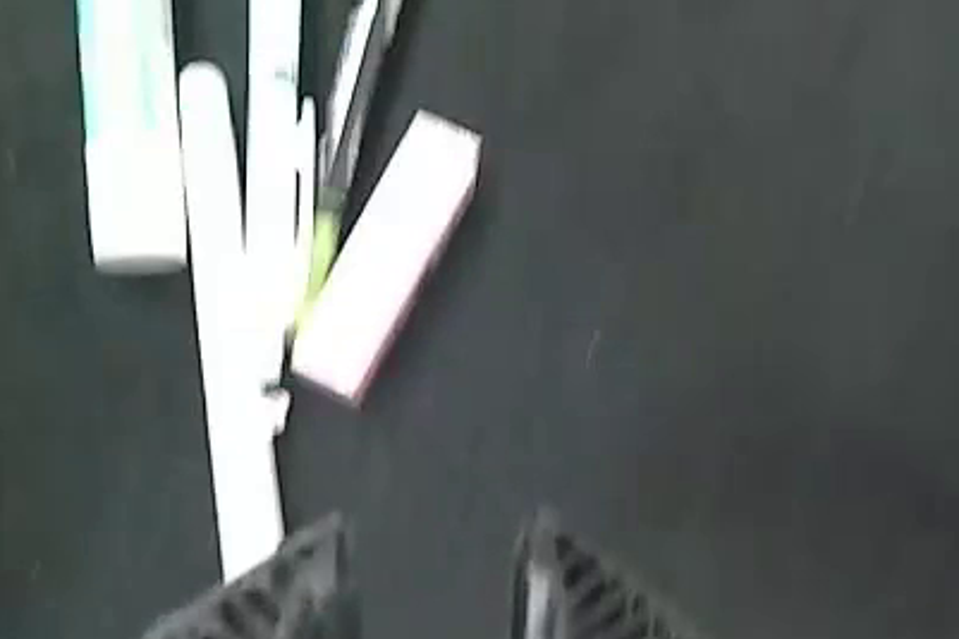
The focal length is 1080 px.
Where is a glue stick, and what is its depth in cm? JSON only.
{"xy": [125, 70], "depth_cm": 24.1}
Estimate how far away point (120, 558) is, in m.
0.24
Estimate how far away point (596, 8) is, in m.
0.26
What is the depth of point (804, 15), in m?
0.26
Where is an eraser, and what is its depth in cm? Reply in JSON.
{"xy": [381, 257], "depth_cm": 24.6}
